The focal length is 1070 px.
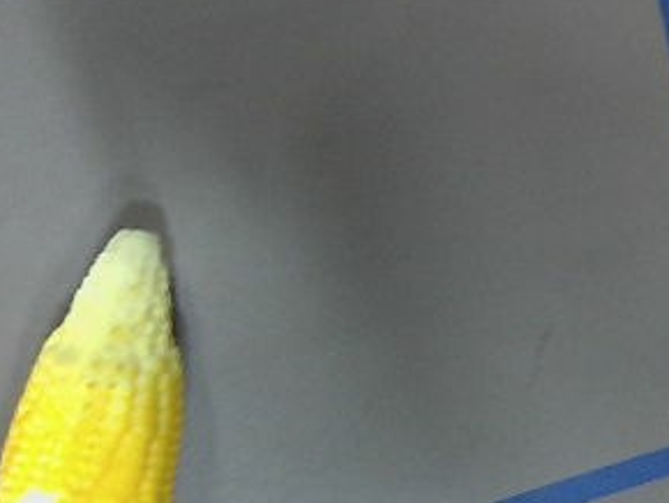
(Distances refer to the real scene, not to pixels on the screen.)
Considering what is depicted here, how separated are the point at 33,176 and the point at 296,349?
90 millimetres

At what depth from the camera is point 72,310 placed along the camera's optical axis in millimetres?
297

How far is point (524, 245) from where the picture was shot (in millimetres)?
329

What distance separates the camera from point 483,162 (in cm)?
32.4

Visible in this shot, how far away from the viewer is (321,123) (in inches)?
12.54

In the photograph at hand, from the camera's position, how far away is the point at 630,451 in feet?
1.125

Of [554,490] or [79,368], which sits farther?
[554,490]

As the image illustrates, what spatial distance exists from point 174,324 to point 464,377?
8.9 centimetres

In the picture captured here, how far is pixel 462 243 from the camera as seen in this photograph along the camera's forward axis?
0.328 metres

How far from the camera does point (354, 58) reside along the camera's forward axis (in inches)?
12.45

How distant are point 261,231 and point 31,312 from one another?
6.8 cm

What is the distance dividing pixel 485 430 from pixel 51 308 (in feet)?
0.442

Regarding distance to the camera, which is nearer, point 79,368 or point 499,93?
point 79,368

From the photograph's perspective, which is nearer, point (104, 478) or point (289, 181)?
point (104, 478)

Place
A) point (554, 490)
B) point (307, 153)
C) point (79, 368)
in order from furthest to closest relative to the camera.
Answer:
point (554, 490) → point (307, 153) → point (79, 368)

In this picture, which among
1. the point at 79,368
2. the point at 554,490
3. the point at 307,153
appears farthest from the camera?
the point at 554,490

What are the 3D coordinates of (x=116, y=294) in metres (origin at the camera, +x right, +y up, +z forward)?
(-0.057, -0.011, 0.293)

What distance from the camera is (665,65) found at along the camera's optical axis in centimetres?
32.4

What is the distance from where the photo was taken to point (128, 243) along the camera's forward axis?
0.974 feet

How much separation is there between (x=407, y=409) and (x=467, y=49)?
0.112 m

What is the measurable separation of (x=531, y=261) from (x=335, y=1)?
100 millimetres

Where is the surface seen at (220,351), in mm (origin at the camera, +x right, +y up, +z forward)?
(-33, -29, 328)

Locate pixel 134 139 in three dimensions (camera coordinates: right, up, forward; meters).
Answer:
(-0.057, 0.032, 0.315)
